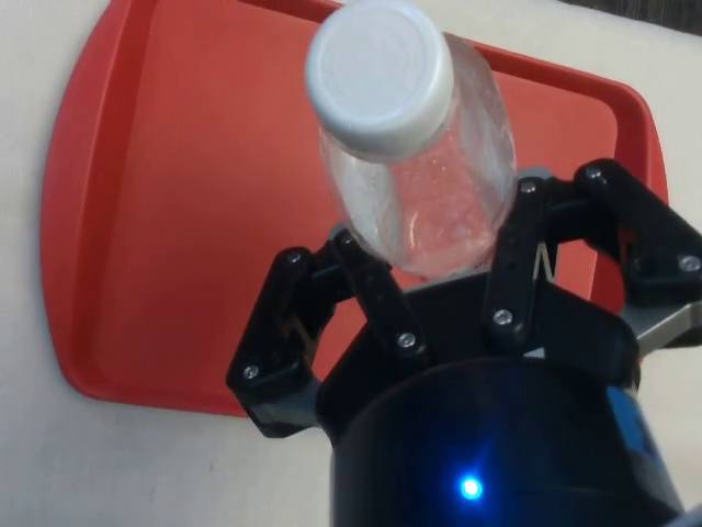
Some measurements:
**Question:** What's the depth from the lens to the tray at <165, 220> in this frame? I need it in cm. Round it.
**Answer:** roughly 41 centimeters

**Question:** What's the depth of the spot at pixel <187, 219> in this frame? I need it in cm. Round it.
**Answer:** roughly 41 centimeters

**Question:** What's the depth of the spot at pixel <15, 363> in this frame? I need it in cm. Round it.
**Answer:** roughly 39 centimeters

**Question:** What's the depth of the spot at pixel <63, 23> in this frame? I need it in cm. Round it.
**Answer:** roughly 39 centimeters

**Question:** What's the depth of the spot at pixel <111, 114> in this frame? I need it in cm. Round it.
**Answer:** roughly 38 centimeters

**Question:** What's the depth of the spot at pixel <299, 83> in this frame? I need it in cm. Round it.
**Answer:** roughly 43 centimeters

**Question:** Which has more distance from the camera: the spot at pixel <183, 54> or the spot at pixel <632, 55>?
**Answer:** the spot at pixel <632, 55>

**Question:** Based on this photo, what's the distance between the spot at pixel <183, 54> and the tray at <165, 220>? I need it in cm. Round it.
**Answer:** roughly 10 centimeters

